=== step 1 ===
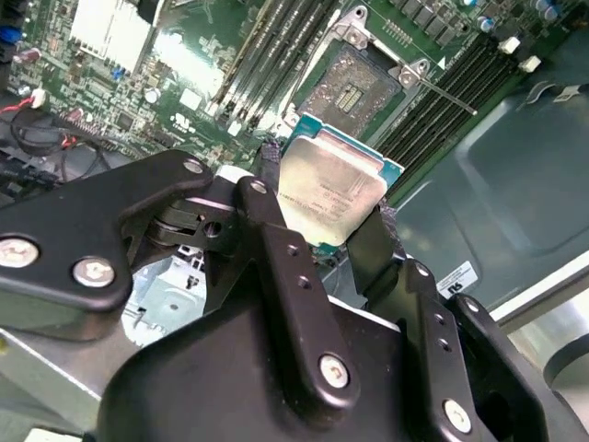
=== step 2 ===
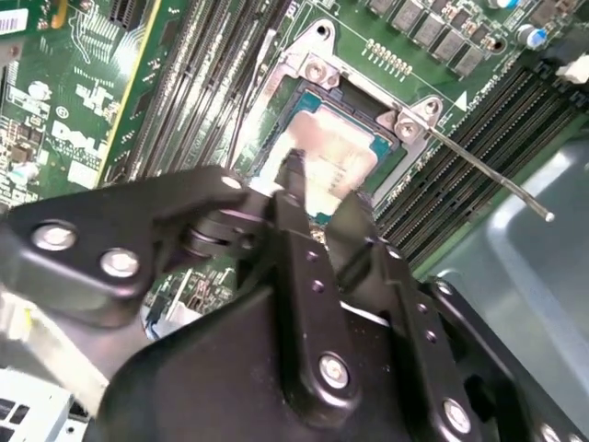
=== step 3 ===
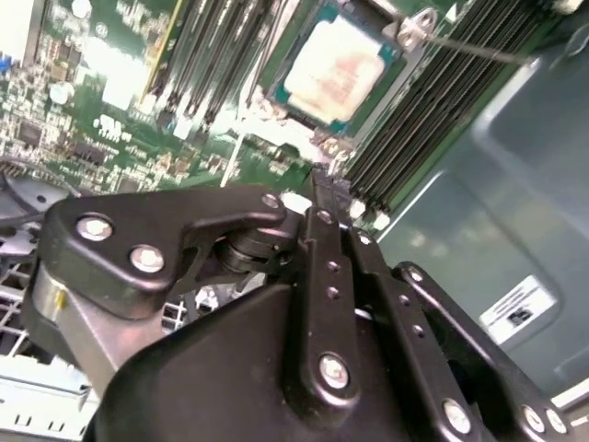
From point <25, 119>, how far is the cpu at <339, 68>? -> Roughly 174 mm.
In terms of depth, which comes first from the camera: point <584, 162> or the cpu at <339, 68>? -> Point <584, 162>.
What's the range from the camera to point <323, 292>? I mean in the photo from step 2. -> Roughly 79 mm.
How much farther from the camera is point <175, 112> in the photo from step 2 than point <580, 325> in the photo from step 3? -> 27 mm.
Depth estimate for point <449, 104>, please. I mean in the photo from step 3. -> Roughly 212 mm.
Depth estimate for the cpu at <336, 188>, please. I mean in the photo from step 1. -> Roughly 144 mm.
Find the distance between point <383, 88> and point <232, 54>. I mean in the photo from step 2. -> Roughly 64 mm.
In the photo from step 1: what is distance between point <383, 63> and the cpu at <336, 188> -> Roughly 147 mm.
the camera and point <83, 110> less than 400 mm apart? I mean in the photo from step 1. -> Yes.
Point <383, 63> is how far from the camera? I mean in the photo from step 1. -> Roughly 248 mm.
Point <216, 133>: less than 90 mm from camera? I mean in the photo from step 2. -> No.
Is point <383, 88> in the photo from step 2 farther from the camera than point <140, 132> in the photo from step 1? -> No.
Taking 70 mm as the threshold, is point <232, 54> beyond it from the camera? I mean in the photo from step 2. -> Yes.
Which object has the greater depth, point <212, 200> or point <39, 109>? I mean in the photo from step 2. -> Point <39, 109>.
